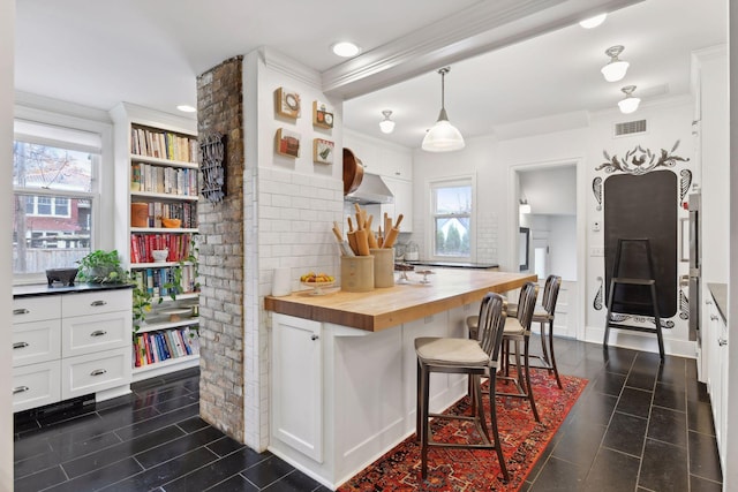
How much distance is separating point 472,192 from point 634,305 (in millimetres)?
2424

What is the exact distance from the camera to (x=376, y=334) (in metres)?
2.21

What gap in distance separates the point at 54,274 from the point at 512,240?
4.90 m

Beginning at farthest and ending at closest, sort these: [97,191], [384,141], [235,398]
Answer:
[384,141], [97,191], [235,398]

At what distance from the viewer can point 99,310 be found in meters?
3.09

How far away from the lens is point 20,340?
270 centimetres

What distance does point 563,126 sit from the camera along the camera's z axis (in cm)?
460

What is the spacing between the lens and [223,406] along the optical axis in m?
2.60

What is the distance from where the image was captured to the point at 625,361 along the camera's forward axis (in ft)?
12.7

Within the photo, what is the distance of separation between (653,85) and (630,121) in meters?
0.66

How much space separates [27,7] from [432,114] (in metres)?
3.57

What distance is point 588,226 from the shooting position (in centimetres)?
457

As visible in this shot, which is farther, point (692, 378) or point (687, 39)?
point (692, 378)

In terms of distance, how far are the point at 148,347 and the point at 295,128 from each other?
2.52 m

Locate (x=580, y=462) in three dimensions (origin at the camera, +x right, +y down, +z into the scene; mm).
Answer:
(1190, 1219, 2170)

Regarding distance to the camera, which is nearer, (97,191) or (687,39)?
(687,39)

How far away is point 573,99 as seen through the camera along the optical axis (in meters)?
4.02

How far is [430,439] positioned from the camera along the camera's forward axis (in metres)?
2.41

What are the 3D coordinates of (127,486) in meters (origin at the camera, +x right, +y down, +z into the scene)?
(-1.26, 1.26, 2.02)

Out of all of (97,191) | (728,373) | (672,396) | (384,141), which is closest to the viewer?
(728,373)

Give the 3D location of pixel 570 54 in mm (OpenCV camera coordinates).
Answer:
(1568, -1492, 3008)

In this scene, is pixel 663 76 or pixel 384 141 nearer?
pixel 663 76

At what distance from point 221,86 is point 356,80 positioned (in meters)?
0.93
